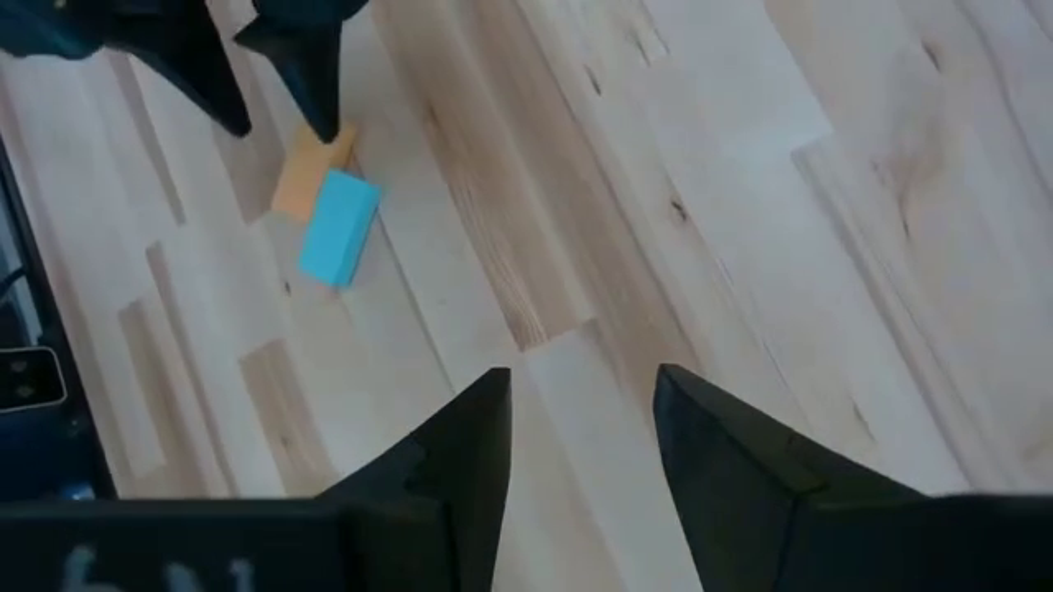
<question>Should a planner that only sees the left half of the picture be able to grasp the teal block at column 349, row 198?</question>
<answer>yes</answer>
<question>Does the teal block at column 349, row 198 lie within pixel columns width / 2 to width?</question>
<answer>no</answer>
